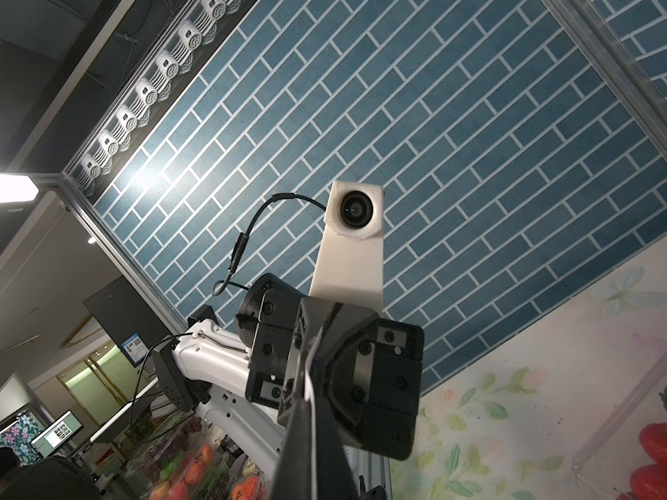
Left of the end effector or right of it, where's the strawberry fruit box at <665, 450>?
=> That's right.
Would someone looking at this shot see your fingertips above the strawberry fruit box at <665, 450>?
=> Yes.
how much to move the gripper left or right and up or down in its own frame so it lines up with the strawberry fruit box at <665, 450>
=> Move 0.335 m right and 0.210 m down.
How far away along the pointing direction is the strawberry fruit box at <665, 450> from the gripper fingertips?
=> 0.114 m ahead.
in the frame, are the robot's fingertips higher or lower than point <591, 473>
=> The robot's fingertips are higher in the frame.
